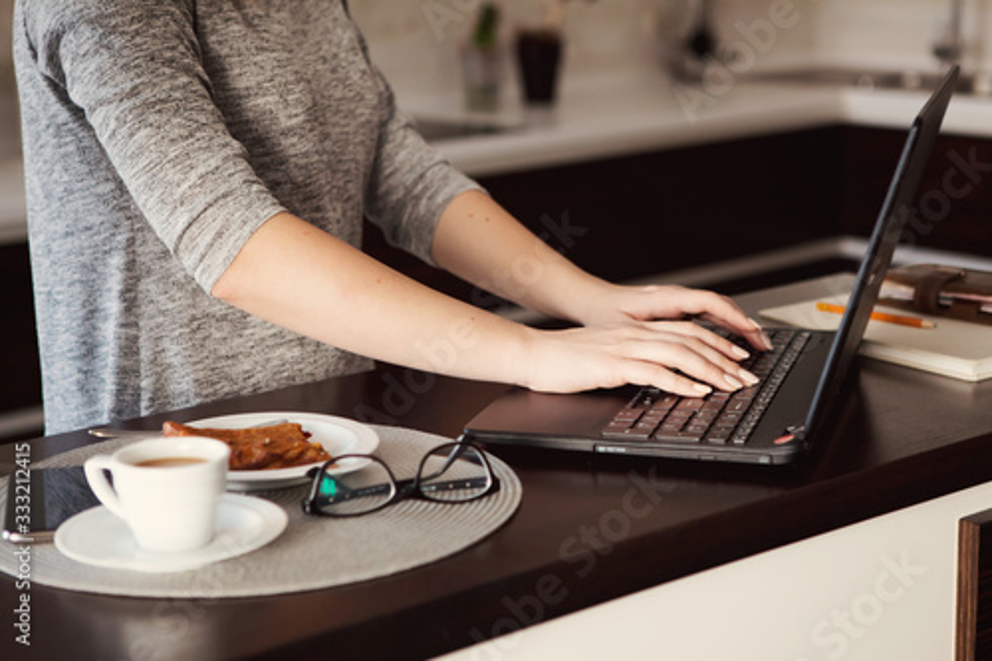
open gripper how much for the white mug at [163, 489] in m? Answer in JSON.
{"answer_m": 0.07}

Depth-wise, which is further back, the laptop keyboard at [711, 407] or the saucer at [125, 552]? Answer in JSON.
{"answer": "laptop keyboard"}

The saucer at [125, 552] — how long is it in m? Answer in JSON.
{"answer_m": 0.15}

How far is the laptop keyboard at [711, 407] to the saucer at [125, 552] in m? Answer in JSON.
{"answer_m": 0.48}

